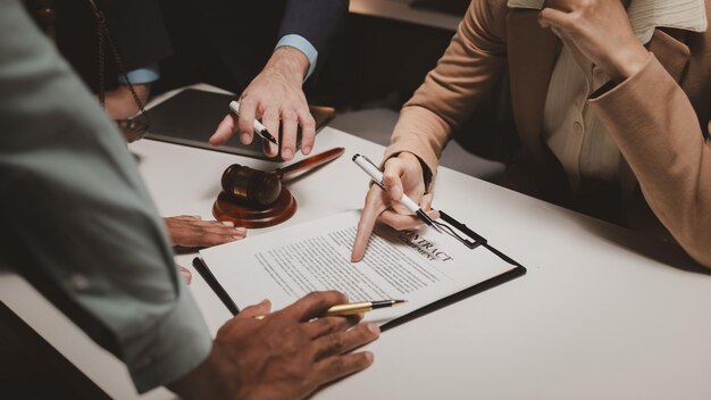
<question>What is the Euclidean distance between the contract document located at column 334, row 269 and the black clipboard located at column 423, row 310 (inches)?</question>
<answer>about 3.7 inches</answer>
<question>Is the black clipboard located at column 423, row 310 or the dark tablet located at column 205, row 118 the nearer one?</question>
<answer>the black clipboard</answer>
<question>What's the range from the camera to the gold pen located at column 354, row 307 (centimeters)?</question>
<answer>about 68.1 centimeters</answer>
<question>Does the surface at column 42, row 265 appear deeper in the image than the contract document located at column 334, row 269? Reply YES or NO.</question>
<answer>NO</answer>
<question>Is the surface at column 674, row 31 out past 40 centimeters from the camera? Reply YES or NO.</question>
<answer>YES</answer>
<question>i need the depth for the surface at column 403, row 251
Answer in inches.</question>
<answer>about 30.7 inches</answer>
